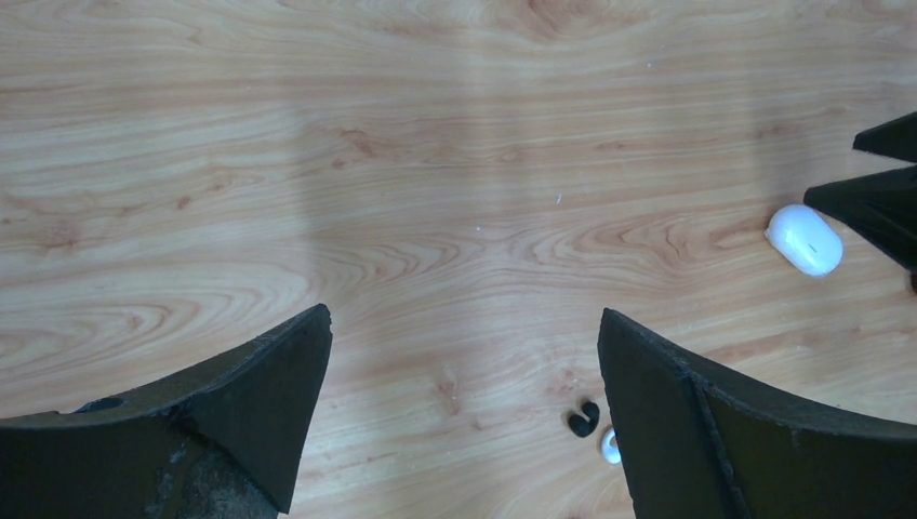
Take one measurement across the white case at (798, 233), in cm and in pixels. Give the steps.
True size: about 6.6 cm
Edge pixels: (776, 211), (834, 268)
Apparent size = sqrt((834 - 776)^2 + (268 - 211)^2) = 81 px
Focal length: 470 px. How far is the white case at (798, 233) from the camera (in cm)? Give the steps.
Distance = focal length * true size / apparent size = 470 * 6.6 / 81 = 38.3 cm
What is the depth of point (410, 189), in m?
0.316
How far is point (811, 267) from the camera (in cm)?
37.2
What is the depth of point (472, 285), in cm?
32.9
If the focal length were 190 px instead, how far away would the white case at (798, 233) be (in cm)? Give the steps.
Distance = focal length * true size / apparent size = 190 * 6.6 / 81 = 15.5 cm
